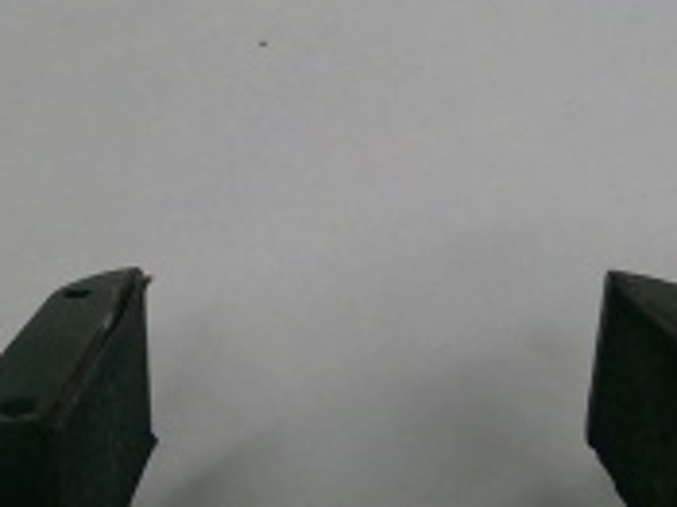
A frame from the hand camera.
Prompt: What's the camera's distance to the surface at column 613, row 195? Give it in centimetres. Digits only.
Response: 14.1

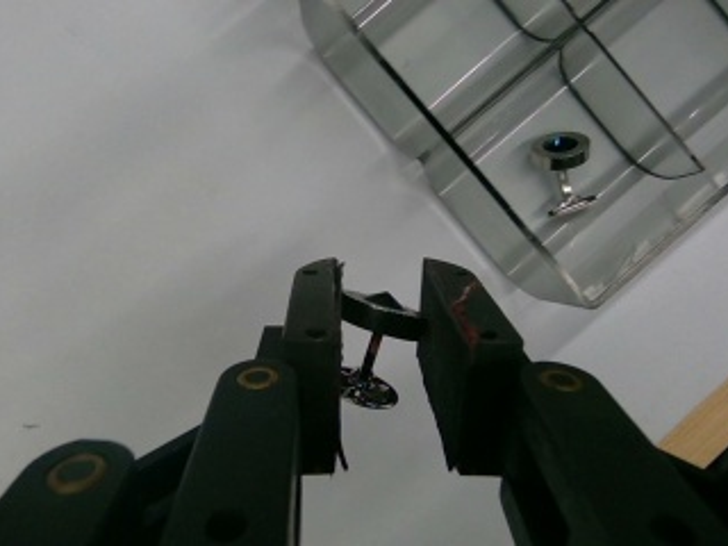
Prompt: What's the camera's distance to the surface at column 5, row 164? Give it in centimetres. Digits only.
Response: 16.1

